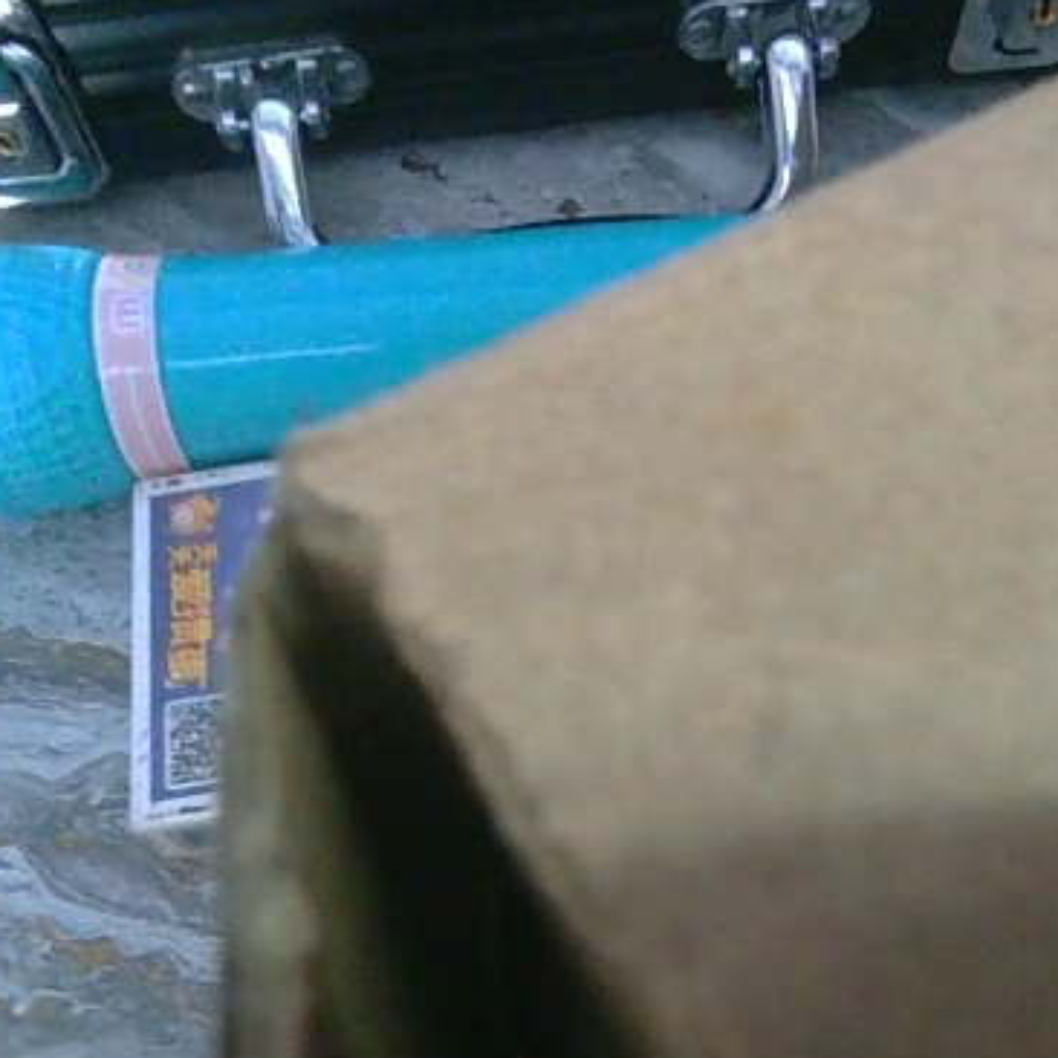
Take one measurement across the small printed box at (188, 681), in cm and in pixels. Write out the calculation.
True size ≈ 6.1 cm
Edge pixels: (176, 848), (205, 474)
Apparent size = √((205 - 176)² + (848 - 474)²) = 375 px
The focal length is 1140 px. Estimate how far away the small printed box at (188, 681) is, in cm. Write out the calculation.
Distance = focal length · true size / apparent size = 1140 · 6.1 / 375 = 18.5 cm
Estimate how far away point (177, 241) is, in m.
0.231
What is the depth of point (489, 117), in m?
0.230
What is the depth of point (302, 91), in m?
0.206
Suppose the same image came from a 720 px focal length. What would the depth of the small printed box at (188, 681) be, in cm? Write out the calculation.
Distance = focal length · true size / apparent size = 720 · 6.1 / 375 = 11.7 cm
